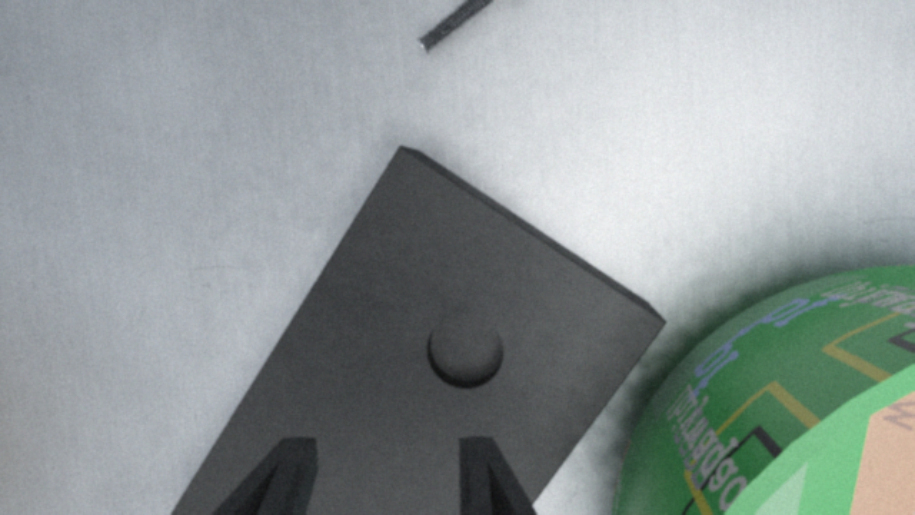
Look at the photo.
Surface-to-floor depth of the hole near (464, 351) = 0.6 centimetres
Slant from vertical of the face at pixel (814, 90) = 90°
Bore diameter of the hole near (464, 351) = 1.8 centimetres
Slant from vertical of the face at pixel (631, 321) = 90°
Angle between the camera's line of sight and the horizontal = 81°
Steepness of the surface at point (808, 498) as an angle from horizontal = 0°
